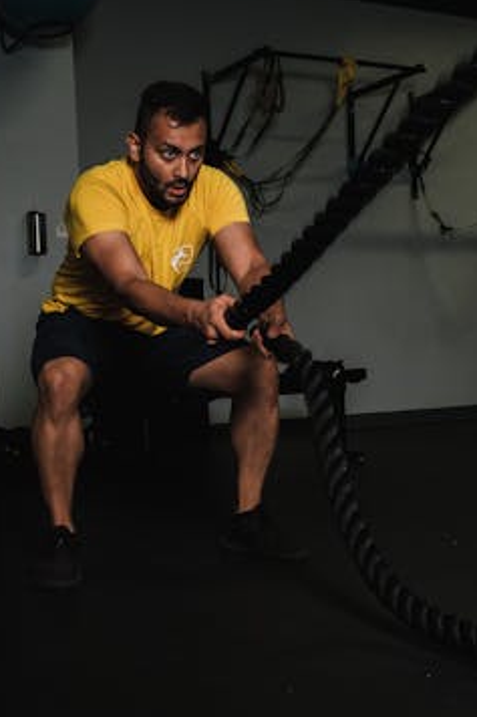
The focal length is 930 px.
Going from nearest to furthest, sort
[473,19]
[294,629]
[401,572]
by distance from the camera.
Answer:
[294,629]
[401,572]
[473,19]

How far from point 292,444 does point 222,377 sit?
6.48ft

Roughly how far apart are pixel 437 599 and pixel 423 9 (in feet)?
14.1

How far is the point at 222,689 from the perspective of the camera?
111cm

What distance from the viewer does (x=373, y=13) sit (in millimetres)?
4999

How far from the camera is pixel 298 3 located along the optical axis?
4786 millimetres

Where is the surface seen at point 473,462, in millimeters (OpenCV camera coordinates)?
(794, 356, 3183)

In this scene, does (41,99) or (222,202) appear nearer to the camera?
(222,202)

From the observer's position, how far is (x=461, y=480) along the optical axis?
9.11ft

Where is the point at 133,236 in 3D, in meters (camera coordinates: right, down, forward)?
(-0.21, -0.24, 1.93)

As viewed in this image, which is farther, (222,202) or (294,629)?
(222,202)

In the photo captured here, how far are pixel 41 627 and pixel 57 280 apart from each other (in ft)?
2.84

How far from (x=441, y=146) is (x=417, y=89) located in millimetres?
317

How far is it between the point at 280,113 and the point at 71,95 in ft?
3.94

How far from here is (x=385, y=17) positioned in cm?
504

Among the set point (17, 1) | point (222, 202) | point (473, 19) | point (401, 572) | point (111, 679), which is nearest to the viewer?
point (111, 679)

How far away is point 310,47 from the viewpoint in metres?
4.80

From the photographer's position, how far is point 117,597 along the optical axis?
1.54 metres

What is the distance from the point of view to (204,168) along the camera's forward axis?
2061 mm

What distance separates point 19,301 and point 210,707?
113 inches

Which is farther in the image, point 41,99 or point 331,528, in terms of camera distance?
point 41,99

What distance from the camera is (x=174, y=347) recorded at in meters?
1.91

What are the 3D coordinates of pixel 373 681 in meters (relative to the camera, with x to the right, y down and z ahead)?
(0.17, 0.41, 1.15)
